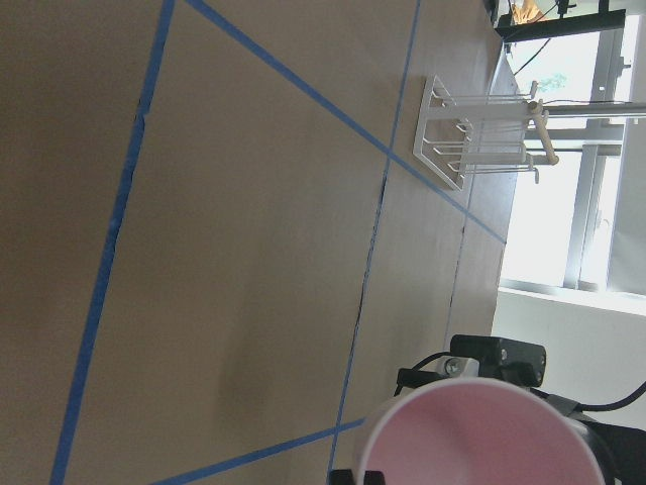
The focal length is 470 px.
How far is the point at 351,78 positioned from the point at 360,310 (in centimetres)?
31.1

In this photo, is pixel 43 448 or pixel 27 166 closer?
pixel 27 166

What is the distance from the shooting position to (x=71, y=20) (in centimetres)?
29.5

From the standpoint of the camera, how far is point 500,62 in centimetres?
107.6

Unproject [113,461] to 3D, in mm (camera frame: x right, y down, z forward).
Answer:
(-161, 166, 360)

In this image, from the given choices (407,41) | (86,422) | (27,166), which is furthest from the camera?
(407,41)

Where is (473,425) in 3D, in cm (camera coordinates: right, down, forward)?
(7.9, 9.4, 24.5)

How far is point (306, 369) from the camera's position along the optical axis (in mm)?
568

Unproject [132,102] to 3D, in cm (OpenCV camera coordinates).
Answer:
(-13.7, -10.3, 33.8)

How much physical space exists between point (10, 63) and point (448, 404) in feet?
1.019

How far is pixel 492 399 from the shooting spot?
235mm

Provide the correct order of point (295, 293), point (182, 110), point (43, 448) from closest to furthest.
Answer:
point (43, 448) < point (182, 110) < point (295, 293)

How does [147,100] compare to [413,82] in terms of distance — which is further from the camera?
[413,82]

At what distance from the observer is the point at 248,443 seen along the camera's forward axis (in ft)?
1.617

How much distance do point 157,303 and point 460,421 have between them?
24.7 cm

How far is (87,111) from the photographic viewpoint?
0.311 meters

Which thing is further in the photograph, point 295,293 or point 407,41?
point 407,41

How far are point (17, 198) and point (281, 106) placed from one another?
0.857 ft

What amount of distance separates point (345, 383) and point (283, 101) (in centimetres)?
39.0

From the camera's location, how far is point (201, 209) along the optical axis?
0.402 meters

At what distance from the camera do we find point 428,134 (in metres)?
0.784

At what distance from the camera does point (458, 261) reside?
3.297ft
